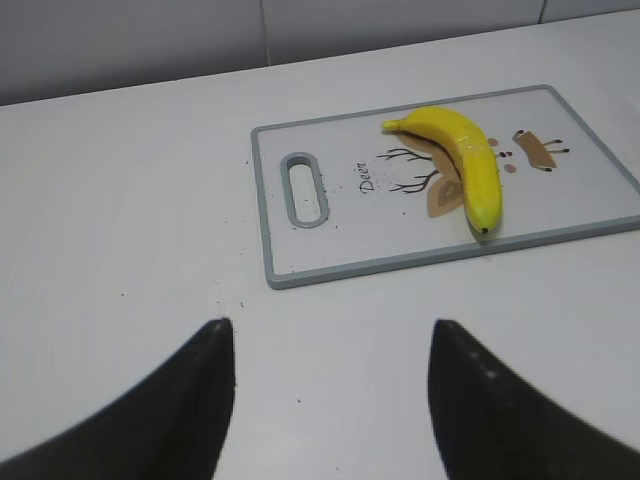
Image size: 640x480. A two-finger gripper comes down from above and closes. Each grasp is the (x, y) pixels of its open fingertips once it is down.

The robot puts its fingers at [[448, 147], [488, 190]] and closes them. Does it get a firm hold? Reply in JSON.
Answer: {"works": false, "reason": "too_narrow"}

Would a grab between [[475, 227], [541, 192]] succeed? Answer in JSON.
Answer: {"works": false, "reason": "finger_hits_object"}

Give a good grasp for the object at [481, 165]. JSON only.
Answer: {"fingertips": [[436, 178], [497, 157]]}

